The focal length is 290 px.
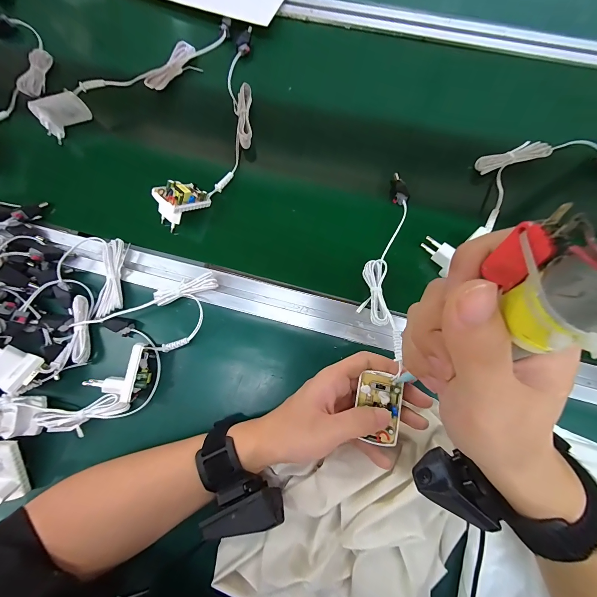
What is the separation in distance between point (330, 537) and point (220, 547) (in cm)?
10.4

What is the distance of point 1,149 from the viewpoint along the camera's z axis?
0.40m

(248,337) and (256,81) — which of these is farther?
(256,81)

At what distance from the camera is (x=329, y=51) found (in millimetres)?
438

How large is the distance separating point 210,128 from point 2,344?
0.41 metres

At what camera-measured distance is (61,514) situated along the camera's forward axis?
0.24 meters

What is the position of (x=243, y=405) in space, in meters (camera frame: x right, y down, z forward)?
(-0.061, 0.119, 0.319)

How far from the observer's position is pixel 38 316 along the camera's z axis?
324 mm

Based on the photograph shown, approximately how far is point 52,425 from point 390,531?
339 millimetres

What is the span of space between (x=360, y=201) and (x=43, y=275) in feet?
1.54

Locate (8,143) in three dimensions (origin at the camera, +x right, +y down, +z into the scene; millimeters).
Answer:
(-407, -217, 404)

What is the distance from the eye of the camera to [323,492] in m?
0.25

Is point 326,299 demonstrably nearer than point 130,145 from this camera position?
Yes

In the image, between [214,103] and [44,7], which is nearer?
[214,103]

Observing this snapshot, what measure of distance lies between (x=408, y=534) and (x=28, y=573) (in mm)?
285

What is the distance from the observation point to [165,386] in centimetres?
32.4

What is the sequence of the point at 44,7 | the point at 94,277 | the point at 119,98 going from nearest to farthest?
the point at 94,277 < the point at 119,98 < the point at 44,7

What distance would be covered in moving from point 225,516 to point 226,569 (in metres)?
0.05

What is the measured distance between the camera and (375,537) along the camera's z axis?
0.784 ft

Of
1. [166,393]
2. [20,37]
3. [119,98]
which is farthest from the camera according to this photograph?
[20,37]

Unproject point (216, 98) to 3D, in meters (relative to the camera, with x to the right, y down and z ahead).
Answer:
(-0.131, -0.320, 0.462)

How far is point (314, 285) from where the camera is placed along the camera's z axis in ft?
1.78

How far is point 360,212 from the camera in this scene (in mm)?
521
